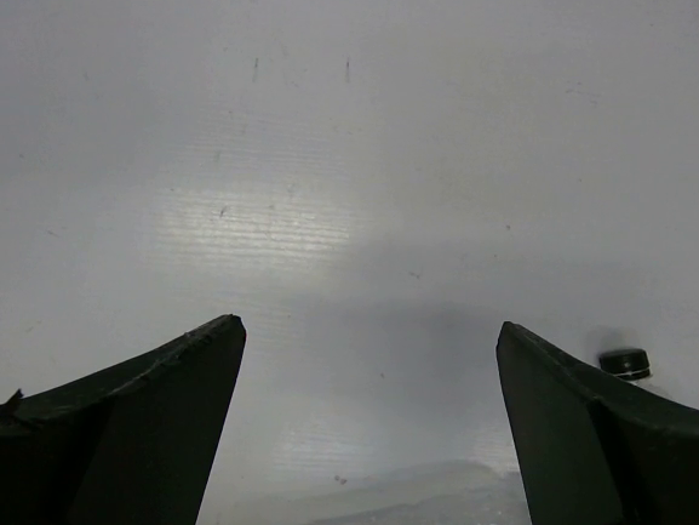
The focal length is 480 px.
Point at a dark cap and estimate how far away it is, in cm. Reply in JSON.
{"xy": [625, 364], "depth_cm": 33.1}
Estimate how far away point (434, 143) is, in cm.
33.9
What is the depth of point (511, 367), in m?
0.133
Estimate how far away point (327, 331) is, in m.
0.340
